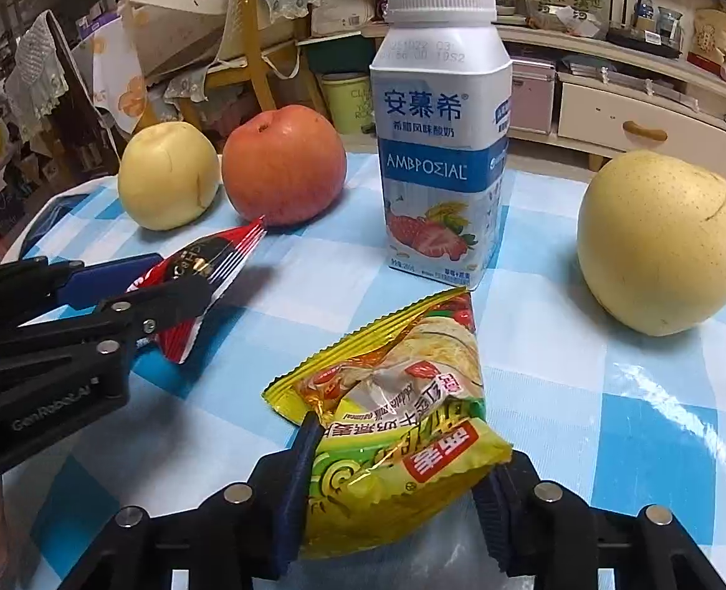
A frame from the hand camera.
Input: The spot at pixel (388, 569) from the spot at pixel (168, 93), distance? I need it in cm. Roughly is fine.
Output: 160
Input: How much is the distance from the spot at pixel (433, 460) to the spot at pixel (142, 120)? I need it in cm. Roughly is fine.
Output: 151
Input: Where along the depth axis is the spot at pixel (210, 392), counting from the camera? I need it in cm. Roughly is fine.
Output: 16
